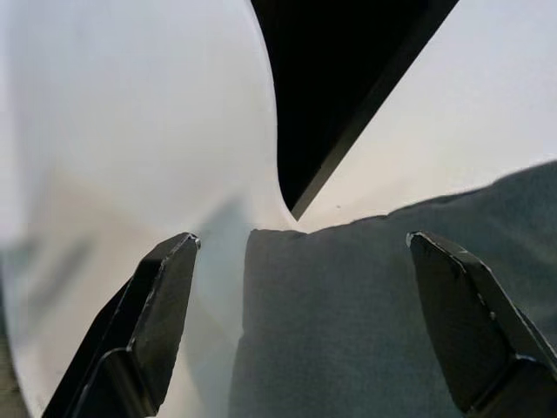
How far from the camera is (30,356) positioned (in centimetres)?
31.6

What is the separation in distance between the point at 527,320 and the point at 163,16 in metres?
0.334

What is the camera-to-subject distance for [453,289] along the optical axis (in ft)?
0.284

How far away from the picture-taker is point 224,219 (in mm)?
432

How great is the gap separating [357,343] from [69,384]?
16.0 cm

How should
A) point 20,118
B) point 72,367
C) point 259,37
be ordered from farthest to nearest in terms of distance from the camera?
point 259,37 > point 20,118 > point 72,367

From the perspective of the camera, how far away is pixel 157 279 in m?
0.081

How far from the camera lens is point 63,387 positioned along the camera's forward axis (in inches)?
2.47

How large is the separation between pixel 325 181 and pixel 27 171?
0.389 m

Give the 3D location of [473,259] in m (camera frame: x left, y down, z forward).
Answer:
(-0.047, 0.013, 0.087)

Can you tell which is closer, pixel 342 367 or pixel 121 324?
pixel 121 324

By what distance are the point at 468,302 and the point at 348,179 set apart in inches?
20.50

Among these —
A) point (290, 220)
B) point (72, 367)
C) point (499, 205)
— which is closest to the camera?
point (72, 367)

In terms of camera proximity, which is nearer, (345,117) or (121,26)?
(121,26)

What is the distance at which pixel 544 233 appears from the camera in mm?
167

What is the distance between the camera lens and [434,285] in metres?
0.097

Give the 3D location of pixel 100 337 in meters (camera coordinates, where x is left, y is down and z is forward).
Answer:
(0.035, 0.025, 0.068)

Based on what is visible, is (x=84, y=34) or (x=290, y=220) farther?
(x=290, y=220)

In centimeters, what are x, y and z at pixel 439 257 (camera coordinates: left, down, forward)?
(-4.3, 1.3, 9.5)

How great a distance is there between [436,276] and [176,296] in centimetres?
6.9

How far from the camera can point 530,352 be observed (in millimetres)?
65

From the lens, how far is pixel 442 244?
0.322ft

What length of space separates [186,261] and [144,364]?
0.114 feet
